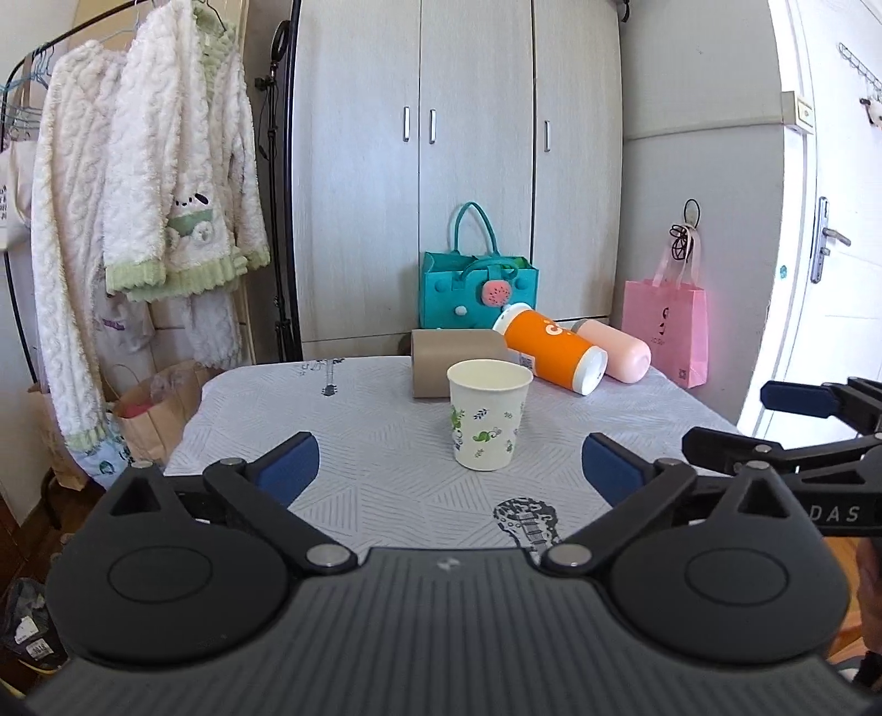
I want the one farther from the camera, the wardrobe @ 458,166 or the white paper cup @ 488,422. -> wardrobe
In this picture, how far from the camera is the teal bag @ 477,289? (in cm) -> 97.4
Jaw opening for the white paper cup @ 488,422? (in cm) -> 5.7
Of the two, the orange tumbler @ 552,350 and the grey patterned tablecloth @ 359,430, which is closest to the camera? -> grey patterned tablecloth
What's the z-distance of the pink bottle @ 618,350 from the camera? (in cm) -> 48.7
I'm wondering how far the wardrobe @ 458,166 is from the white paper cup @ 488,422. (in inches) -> 36.3
